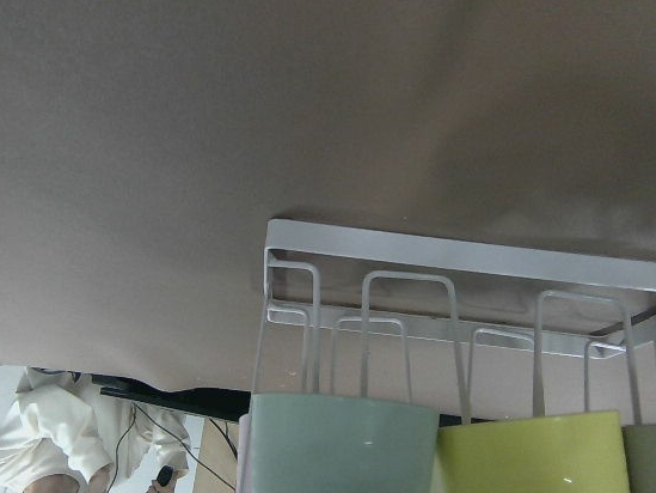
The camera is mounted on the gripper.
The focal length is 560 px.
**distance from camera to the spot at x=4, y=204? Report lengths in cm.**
27 cm.

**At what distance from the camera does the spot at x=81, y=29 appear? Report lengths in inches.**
6 in.

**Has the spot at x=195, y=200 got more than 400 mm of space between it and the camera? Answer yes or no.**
No.

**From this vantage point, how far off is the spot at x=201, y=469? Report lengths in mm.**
1283 mm.

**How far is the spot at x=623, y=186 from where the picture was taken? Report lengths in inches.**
8 in.

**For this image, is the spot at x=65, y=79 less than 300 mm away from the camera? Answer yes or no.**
Yes.

